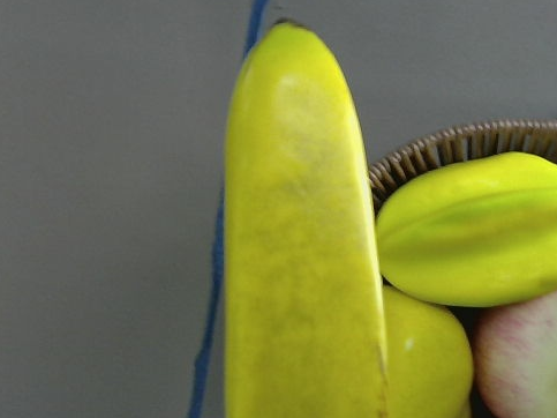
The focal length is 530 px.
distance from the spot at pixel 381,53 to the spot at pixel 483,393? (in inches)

Just about 7.5 inches.

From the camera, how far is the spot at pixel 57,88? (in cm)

I'd say 33.4 centimeters.

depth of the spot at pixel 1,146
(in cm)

I'd say 33.8 centimeters.

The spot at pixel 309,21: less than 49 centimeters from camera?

Yes

